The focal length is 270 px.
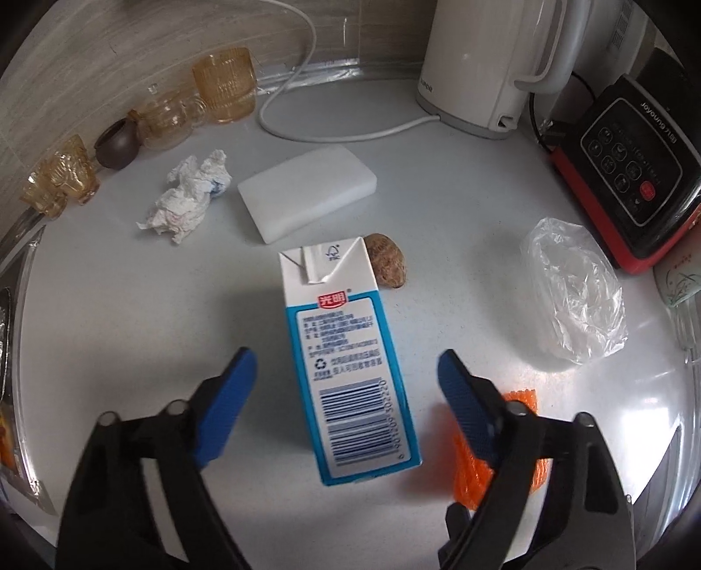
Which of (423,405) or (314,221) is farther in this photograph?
(314,221)

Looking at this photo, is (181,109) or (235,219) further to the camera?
(181,109)

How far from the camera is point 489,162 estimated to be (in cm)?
24.9

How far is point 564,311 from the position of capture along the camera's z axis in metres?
0.142

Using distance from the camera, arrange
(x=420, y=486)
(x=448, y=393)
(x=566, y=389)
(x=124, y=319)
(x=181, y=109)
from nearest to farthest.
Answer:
1. (x=448, y=393)
2. (x=420, y=486)
3. (x=566, y=389)
4. (x=124, y=319)
5. (x=181, y=109)

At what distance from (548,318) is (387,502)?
0.163 m

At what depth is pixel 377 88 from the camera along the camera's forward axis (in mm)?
313

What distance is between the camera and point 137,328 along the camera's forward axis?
6.72 inches

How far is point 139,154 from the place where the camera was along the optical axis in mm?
266

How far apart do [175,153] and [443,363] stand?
356 mm

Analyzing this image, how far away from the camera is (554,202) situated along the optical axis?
0.230m

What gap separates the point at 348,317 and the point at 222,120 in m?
0.321

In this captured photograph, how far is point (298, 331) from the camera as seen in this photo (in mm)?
107

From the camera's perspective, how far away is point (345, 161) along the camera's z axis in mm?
211

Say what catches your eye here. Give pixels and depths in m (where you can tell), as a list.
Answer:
- brown nut shell (388, 260): 0.168 m
- white kettle (486, 65)
- crumpled tissue (189, 197): 0.191 m
- white sponge block (306, 193): 0.197 m

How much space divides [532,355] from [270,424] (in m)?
0.193

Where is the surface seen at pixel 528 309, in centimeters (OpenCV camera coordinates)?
(14.6, 1.9, 17.9)

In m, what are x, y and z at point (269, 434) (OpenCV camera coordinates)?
(-0.048, 0.093, 0.146)
